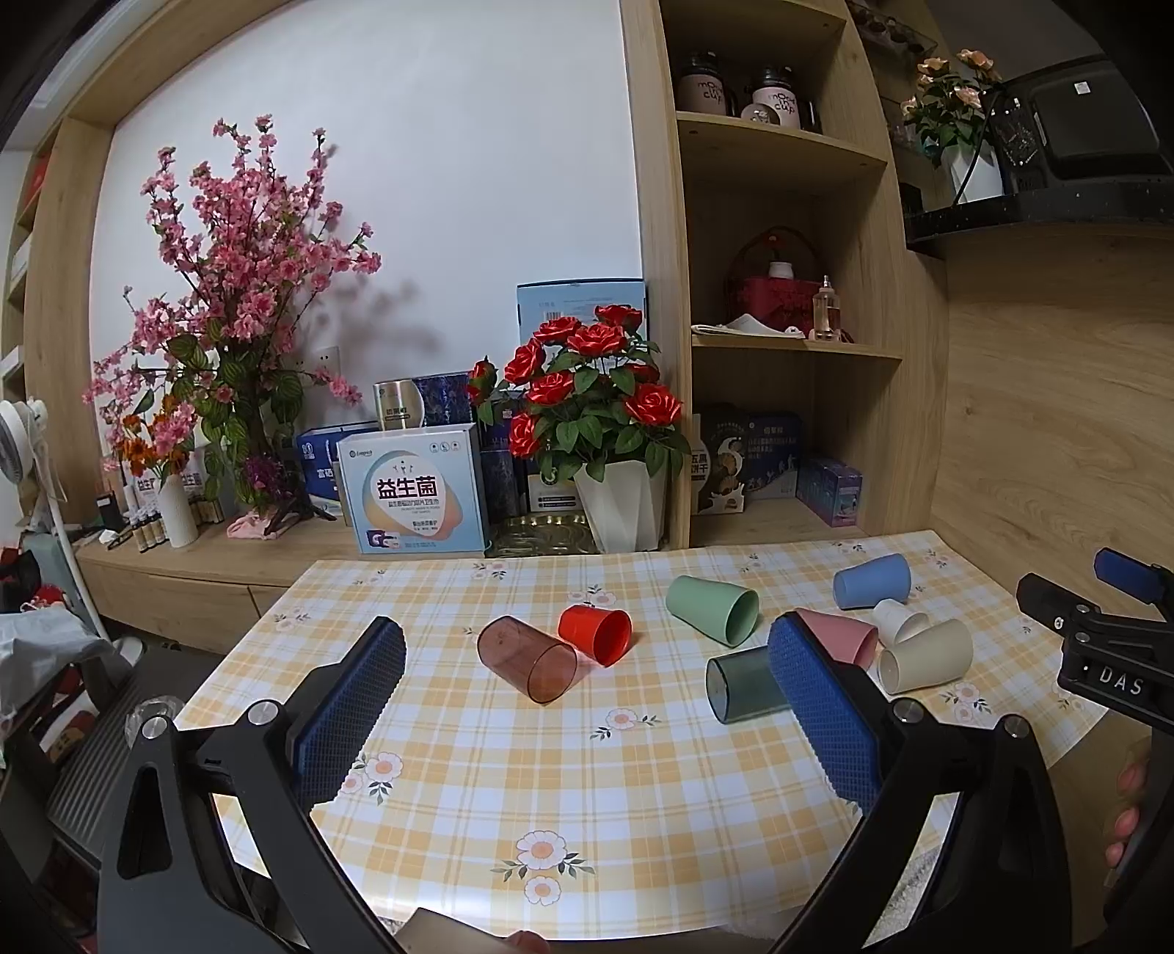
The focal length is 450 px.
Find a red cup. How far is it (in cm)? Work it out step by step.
Position in the image: (601, 634)
Opposite edges: (567, 608), (627, 648)
Apparent span = sqrt((627 - 567)^2 + (648 - 608)^2) = 72 px
True span ≈ 8.6 cm
Depth = focal length * true span / apparent span = 450 * 8.6 / 72 = 53.8 cm
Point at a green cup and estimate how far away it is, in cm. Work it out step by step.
Position in the image: (715, 607)
Opposite edges: (703, 633), (720, 581)
Apparent span = sqrt((720 - 703)^2 + (633 - 581)^2) = 55 px
True span ≈ 6.5 cm
Depth = focal length * true span / apparent span = 450 * 6.5 / 55 = 53.2 cm
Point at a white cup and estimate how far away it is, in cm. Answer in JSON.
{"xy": [935, 657], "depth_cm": 35.0}
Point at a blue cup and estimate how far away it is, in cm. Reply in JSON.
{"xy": [858, 588], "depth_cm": 52.0}
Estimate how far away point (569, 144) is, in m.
0.841
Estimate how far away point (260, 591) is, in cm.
75.9
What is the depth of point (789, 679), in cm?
9.6
